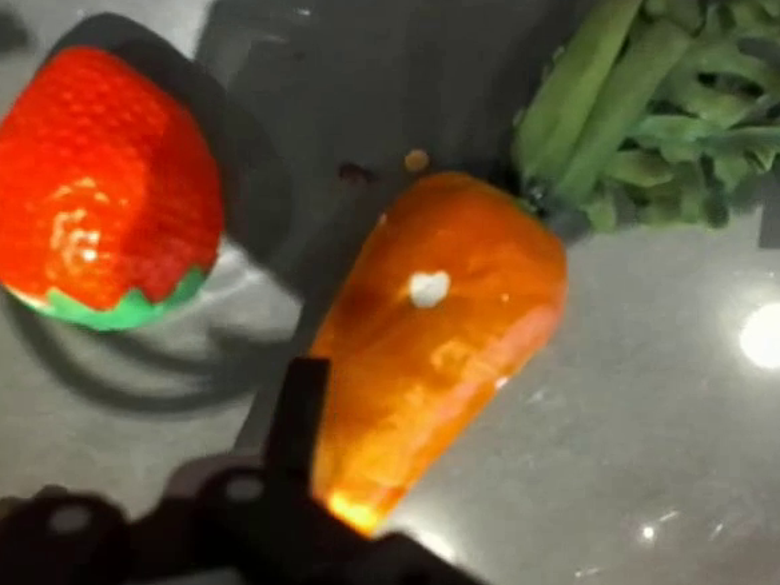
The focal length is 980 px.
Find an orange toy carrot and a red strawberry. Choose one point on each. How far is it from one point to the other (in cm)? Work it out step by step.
Orange toy carrot: pixel (448, 309), depth ≈ 17.9 cm
Red strawberry: pixel (99, 175), depth ≈ 16.7 cm
Offset in the image plane ≈ 6.4 cm
Depth offset = 17.9 - 16.7 = 1.2 cm
Straight-line distance = √(offset in the image plane² + depth offset²) = √(6.4² + 1.2²) = 6.5 cm
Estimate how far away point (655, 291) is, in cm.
22.6
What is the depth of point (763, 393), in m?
0.24
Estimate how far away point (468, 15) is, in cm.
19.8
